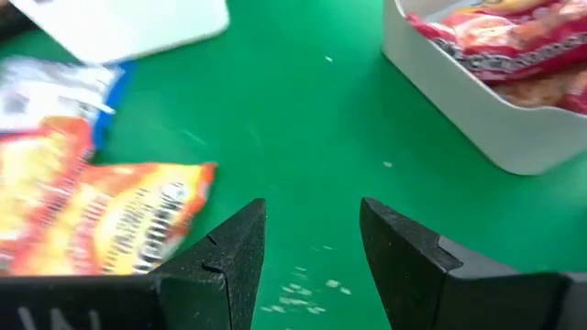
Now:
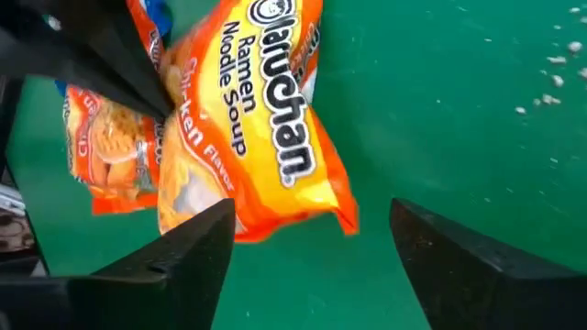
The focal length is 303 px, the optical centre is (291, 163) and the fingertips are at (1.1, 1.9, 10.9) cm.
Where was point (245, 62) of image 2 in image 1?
[138, 222]
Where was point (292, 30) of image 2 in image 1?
[175, 215]
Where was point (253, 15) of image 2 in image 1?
[159, 190]
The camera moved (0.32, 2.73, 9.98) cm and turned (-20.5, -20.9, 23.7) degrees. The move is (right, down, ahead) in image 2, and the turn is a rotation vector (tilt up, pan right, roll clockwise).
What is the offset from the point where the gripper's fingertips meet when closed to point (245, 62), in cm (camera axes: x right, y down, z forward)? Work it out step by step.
Match in image 1: (138, 222)
Lens distortion: small
Corrected for the turn = (138, 222) rotated by (20.5, 20.9, -23.7) degrees = (271, 143)
Parallax in y = 143 − 62 = 81 px
Pixels from centre = 143 − 163 = -20 px
Depth = (focal length × move down − pixels from centre × move ahead) ÷ parallax = (303 × 2.73 − (-20) × 9.98) ÷ 81 = (827.19 − (-199.6)) ÷ 81 = 1026.79 ÷ 81 = 12.7 cm
Right of the camera = (x − centre x) × depth ÷ focal length = (245 − 291) × 12.7 ÷ 303 = -1.9 cm
Down from the camera = (y − centre y) × depth ÷ focal length = (62 − 163) × 12.7 ÷ 303 = -4.2 cm
From the fingertips = (right, down, depth) − fingertips = (-1.9, -4.2, 12.7) − (1.1, 1.9, 10.9) = (-3.0, -6.1, 1.8) cm
Between the fingers? no
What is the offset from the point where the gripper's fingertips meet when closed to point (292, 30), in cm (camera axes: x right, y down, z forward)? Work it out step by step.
Match in image 1: (175, 215)
Lens distortion: small
Corrected for the turn = (175, 215) rotated by (20.5, 20.9, -23.7) degrees = (296, 125)
Parallax in y = 125 − 30 = 95 px
Pixels from centre = 125 − 163 = -38 px
Depth = (focal length × move down − pixels from centre × move ahead) ÷ parallax = (303 × 2.73 − (-38) × 9.98) ÷ 95 = (827.19 − (-379.24)) ÷ 95 = 1206.43 ÷ 95 = 12.7 cm
Right of the camera = (x − centre x) × depth ÷ focal length = (292 − 291) × 12.7 ÷ 303 = 0.0 cm
Down from the camera = (y − centre y) × depth ÷ focal length = (30 − 163) × 12.7 ÷ 303 = -5.6 cm
From the fingertips = (right, down, depth) − fingertips = (0.0, -5.6, 12.7) − (1.1, 1.9, 10.9) = (-1.1, -7.5, 1.8) cm
Between the fingers? no
